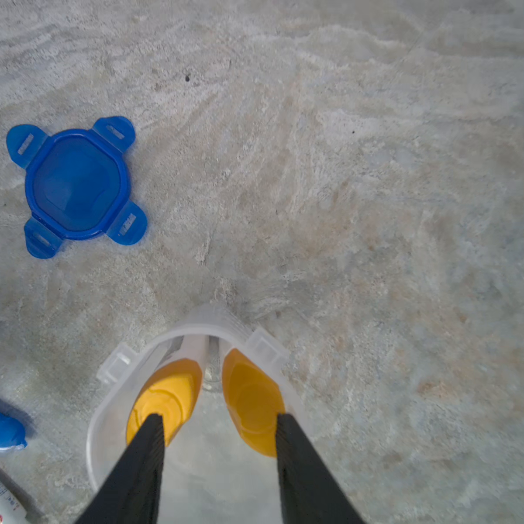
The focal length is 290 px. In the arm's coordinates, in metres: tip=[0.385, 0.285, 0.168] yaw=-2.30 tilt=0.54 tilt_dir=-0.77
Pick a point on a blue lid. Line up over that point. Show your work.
Blue lid: at (82, 206)
Where the gripper would land: (225, 393)
Gap right in the picture ≈ -0.117 m
Gap up in the picture ≈ 0.104 m
Picture right, in the arm's axes = (cos(yaw), sin(yaw)) = (cos(-2.30), sin(-2.30)) = (-0.666, -0.746)
Picture up, in the arm's axes = (-sin(yaw), cos(yaw)) = (0.746, -0.666)
Move = gap right * picture right + gap up * picture up = -0.117 * (-0.666, -0.746) + 0.104 * (0.746, -0.666) = (0.156, 0.018) m
Target = tip + move = (0.385, 0.285) + (0.156, 0.018) = (0.541, 0.303) m
Distance to move = sqrt(0.156^2 + 0.018^2) = 0.157 m
Lined up already (within 0.02 m)? 0.157 >= 0.02, so no
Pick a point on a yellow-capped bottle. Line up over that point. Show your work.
Yellow-capped bottle: at (169, 391)
Where the gripper would land: (225, 393)
Gap right in the picture ≈ -0.024 m
Gap up in the picture ≈ 0.001 m
Picture right, in the arm's axes = (cos(yaw), sin(yaw)) = (cos(-2.30), sin(-2.30)) = (-0.666, -0.746)
Picture up, in the arm's axes = (-sin(yaw), cos(yaw)) = (0.746, -0.666)
Move = gap right * picture right + gap up * picture up = -0.024 * (-0.666, -0.746) + 0.001 * (0.746, -0.666) = (0.017, 0.017) m
Target = tip + move = (0.385, 0.285) + (0.017, 0.017) = (0.402, 0.302) m
Distance to move = sqrt(0.017^2 + 0.017^2) = 0.024 m
Lined up already (within 0.02 m)? 0.024 >= 0.02, so no
